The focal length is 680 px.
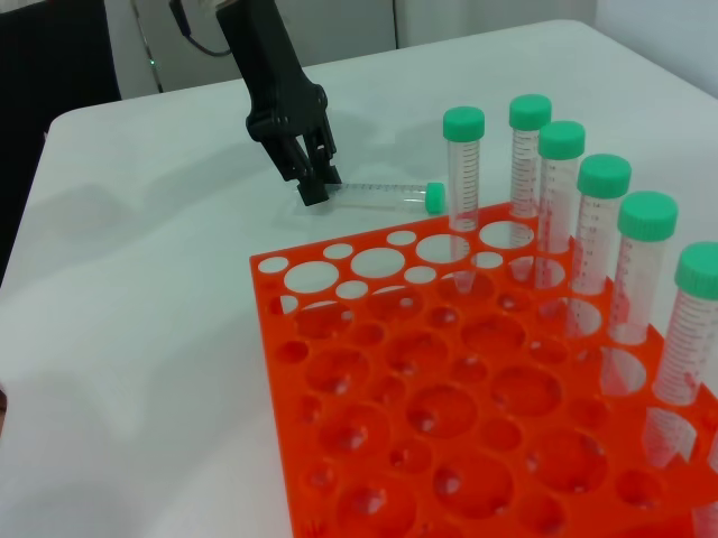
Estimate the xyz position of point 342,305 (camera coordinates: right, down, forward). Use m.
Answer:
(-0.012, 0.018, 0.348)

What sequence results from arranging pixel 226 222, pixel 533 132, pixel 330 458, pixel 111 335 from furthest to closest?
pixel 226 222
pixel 111 335
pixel 533 132
pixel 330 458

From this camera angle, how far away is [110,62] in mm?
1290

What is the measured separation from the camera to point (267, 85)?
46.6 centimetres

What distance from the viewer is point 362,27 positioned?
200.2cm

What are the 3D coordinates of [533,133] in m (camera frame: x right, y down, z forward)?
(0.083, -0.069, 0.341)

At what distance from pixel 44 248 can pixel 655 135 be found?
490mm

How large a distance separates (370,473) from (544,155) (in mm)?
165

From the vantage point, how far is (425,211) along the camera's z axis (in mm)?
510

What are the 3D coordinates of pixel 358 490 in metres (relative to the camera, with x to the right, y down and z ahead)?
(-0.003, 0.084, 0.259)

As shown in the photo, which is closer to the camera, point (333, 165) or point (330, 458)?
point (330, 458)

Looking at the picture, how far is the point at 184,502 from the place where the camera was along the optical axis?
1.068ft

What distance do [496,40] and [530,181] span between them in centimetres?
46.6

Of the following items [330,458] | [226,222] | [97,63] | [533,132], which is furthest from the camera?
[97,63]

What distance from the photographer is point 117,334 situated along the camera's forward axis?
1.397ft

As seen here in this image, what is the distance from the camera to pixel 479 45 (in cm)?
76.4

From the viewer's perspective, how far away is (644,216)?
0.254 metres

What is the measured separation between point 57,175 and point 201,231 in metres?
0.179

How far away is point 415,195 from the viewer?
516 millimetres

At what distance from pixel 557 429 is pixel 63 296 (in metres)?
0.342

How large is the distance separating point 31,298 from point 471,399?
0.324 meters

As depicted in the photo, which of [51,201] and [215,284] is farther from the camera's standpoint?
[51,201]

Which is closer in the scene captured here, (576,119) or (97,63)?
(576,119)
